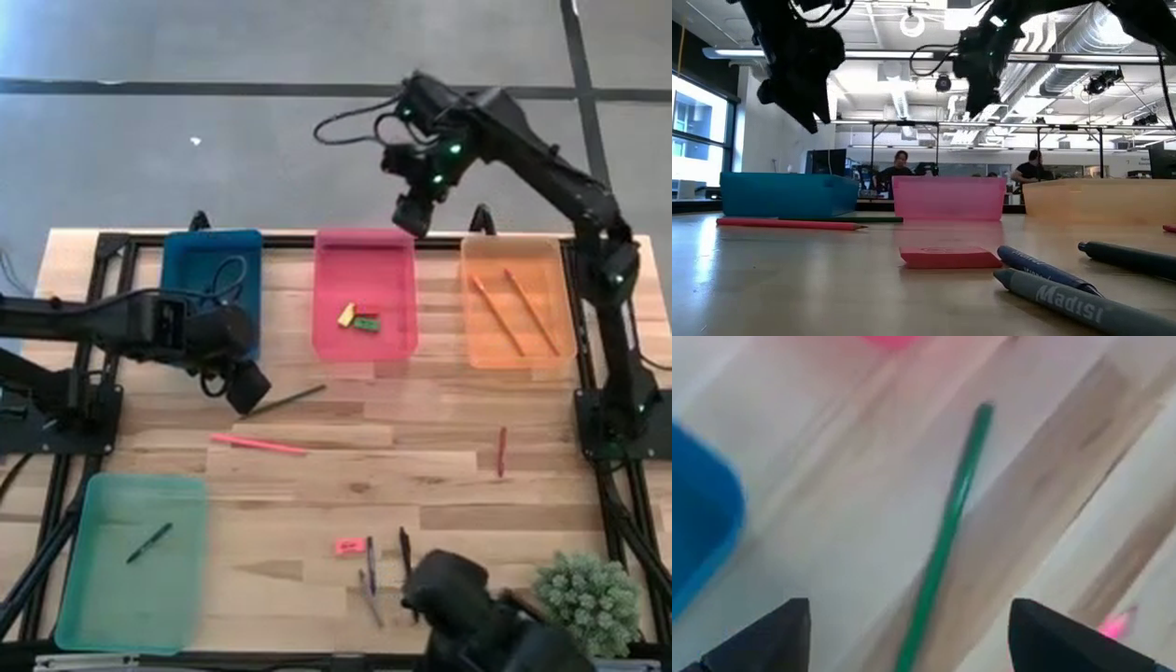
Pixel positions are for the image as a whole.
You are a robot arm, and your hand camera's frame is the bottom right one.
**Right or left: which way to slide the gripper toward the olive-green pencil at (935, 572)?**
right

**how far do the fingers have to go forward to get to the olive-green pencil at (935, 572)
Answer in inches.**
4.9

